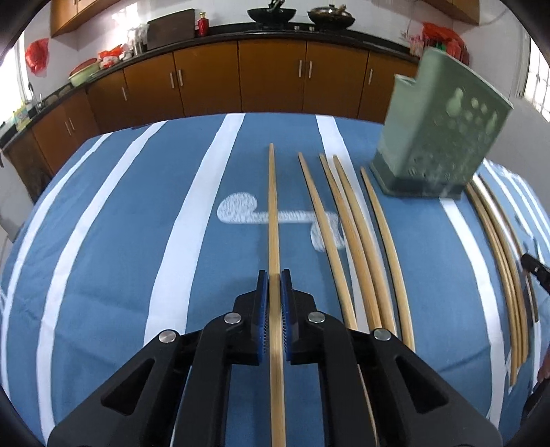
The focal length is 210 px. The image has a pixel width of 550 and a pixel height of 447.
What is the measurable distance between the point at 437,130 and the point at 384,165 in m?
0.069

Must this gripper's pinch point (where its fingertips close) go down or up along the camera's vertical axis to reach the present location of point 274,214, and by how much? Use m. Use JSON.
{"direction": "up", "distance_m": 0.041}

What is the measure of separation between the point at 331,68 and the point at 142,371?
137.4cm

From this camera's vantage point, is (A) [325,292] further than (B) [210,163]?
No

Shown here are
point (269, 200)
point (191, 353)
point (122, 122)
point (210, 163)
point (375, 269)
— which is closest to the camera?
point (191, 353)

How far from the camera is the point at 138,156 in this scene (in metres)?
0.223

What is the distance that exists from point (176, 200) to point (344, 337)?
6.60 inches

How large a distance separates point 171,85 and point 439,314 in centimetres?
146.2

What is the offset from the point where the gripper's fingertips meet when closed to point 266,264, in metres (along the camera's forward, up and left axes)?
(0.008, 0.008, 0.005)

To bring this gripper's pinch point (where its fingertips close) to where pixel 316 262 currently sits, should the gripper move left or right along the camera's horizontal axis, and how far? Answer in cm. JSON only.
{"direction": "right", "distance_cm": 2.9}

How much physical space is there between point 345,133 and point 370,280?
205 mm

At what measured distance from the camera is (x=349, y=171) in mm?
203

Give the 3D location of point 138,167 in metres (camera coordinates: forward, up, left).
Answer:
(0.209, 0.066, 0.162)

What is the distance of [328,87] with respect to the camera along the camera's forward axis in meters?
1.065

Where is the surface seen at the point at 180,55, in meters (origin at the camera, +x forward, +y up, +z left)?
(0.841, 0.959, 0.535)

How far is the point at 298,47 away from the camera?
873mm

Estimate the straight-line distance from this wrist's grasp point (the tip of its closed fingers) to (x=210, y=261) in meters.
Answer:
0.045

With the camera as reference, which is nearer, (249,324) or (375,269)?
(249,324)

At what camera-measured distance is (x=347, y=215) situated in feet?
0.530

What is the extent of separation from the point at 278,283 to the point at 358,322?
0.056m

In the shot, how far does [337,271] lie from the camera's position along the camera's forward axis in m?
0.132

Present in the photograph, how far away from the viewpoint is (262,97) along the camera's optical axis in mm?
1122

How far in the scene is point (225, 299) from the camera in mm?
122

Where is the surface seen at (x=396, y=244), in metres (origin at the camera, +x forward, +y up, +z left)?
(0.149, -0.017, -0.097)

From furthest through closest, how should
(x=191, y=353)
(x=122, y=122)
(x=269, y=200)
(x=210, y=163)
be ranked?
1. (x=122, y=122)
2. (x=210, y=163)
3. (x=269, y=200)
4. (x=191, y=353)

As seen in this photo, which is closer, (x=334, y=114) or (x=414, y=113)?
(x=414, y=113)

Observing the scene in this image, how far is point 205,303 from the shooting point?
0.120 metres
